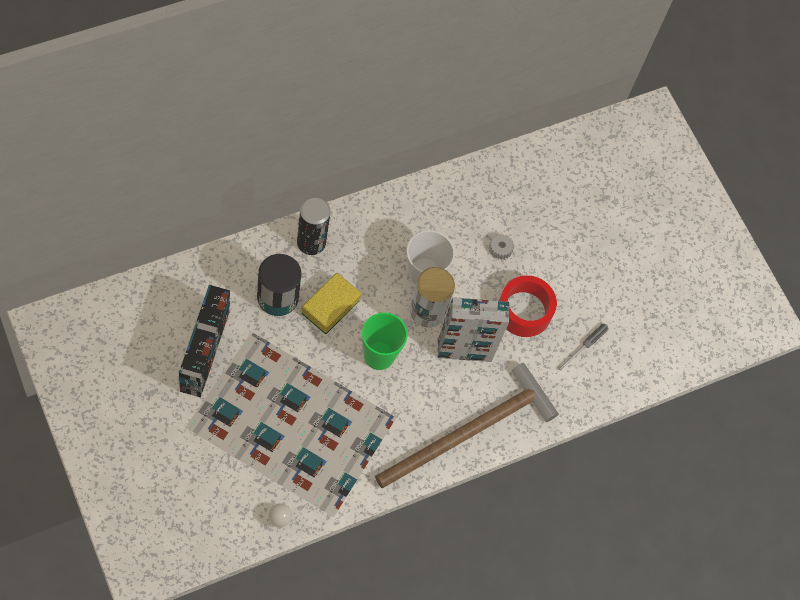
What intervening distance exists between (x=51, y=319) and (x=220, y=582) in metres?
0.781

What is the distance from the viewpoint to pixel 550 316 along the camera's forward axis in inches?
107.10

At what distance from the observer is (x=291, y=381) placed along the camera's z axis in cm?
267.0

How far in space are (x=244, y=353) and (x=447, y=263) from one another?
394mm

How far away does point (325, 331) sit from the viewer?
8.860ft

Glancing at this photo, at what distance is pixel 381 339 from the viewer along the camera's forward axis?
2705 mm

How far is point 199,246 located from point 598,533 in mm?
1129

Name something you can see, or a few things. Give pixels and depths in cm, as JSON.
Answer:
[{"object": "ball", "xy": [280, 515], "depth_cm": 253.2}, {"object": "screwdriver", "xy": [589, 341], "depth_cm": 274.5}]

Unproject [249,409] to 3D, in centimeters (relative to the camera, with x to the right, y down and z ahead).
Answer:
(-25.9, 18.9, 264.1)

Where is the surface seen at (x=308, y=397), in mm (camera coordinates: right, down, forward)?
(-159, 169, 2661)

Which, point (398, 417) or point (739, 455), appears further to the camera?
point (739, 455)

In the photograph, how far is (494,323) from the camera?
2565 millimetres

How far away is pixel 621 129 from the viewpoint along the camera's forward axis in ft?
9.676

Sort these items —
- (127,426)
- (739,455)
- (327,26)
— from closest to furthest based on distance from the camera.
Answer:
1. (327,26)
2. (127,426)
3. (739,455)

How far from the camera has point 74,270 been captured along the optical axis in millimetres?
2842

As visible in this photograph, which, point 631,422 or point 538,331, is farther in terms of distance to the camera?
point 631,422

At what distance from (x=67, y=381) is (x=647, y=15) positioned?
1.267 meters

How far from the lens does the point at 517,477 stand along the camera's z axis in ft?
10.929
